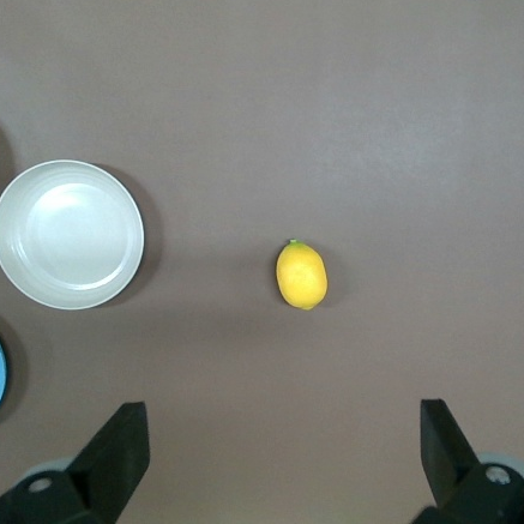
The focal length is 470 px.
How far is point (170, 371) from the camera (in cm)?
65.1
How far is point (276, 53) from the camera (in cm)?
61.1
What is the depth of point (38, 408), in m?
0.654
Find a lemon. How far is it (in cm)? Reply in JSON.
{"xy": [301, 272], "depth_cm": 58.0}
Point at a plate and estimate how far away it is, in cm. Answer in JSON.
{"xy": [68, 236], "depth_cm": 62.4}
